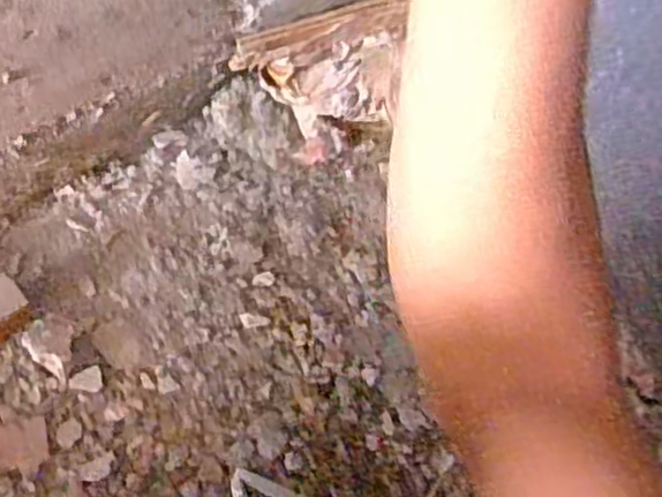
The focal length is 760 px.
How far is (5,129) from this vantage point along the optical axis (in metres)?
0.504

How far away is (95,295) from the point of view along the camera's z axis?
66.3 centimetres

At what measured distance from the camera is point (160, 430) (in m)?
0.649

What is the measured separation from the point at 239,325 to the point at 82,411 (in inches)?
6.11

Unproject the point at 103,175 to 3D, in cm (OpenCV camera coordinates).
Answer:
(-21.4, -6.8, 68.3)

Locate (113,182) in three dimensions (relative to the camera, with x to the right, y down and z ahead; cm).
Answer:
(-20.5, -6.2, 68.5)

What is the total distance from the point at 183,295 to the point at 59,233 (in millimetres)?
129

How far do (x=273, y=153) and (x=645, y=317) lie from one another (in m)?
0.343

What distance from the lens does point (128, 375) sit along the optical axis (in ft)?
2.137

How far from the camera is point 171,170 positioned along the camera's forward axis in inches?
27.57

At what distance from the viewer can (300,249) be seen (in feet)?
2.327

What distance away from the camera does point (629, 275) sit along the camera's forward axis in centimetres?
70.0

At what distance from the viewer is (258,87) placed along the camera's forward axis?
68.9 cm

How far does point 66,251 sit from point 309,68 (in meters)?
0.274

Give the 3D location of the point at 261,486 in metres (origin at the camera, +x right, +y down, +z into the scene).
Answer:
(-0.062, 0.196, 0.649)

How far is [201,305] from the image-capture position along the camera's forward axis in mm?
678
